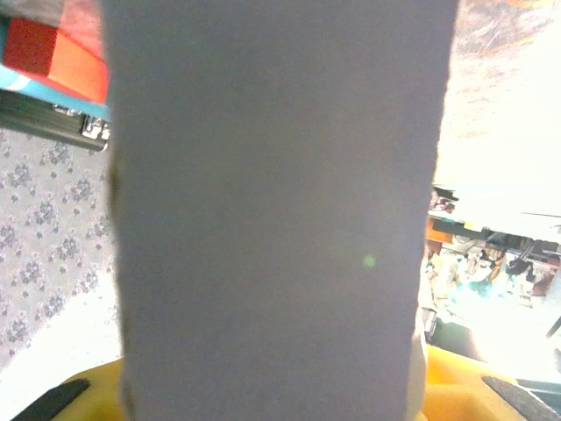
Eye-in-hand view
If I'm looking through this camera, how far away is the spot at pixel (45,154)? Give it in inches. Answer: About 27.5 in from the camera.
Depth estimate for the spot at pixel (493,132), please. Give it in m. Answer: I'd say 0.184 m.
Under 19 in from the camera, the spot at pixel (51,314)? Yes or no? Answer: No
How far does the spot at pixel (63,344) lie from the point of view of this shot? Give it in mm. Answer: 750 mm, roughly.
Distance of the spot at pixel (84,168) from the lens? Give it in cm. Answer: The spot at pixel (84,168) sits about 71.9 cm away.
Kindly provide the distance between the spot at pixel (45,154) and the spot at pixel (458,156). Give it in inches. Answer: It comes to 30.1 in.
